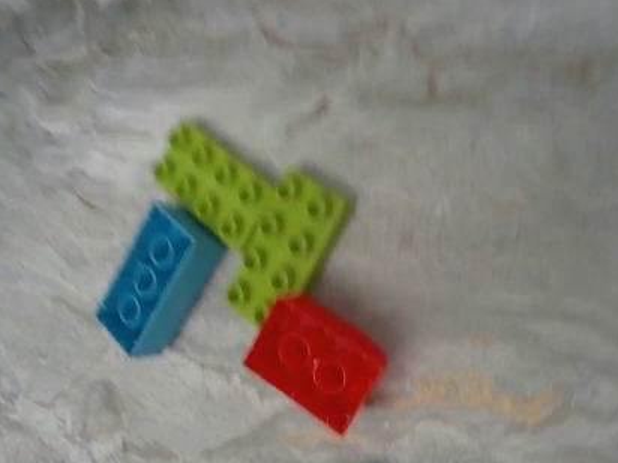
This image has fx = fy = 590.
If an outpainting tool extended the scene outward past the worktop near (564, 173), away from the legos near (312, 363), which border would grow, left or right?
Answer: right
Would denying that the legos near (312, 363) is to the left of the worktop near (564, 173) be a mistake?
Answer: yes
